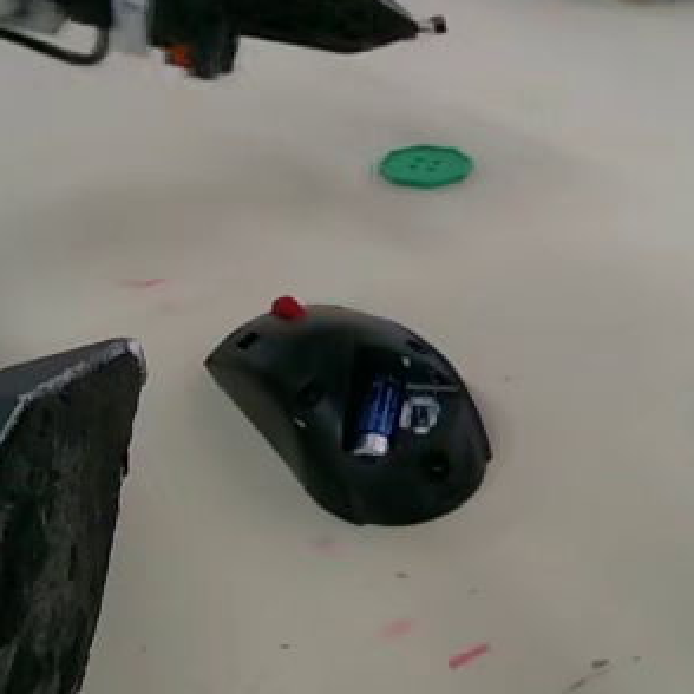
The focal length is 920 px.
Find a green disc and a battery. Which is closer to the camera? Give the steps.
Green disc: pixel (428, 164), depth ≈ 48.0 cm
Battery: pixel (381, 409), depth ≈ 27.5 cm
Depths: 27.5 < 48.0
Answer: battery
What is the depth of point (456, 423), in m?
0.276
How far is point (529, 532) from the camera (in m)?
0.260
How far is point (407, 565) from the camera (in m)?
0.252
